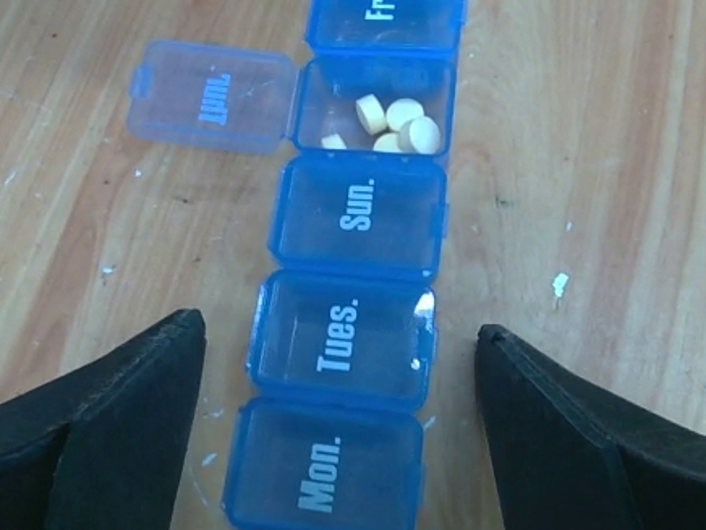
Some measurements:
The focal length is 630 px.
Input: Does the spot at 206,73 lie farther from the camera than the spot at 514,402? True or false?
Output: True
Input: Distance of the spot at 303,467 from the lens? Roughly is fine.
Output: About 13 cm
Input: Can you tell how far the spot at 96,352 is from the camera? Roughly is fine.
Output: About 17 cm
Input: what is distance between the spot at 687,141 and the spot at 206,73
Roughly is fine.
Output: About 12 cm
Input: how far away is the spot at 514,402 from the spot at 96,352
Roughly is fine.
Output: About 11 cm
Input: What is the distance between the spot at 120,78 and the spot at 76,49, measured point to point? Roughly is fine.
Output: About 2 cm
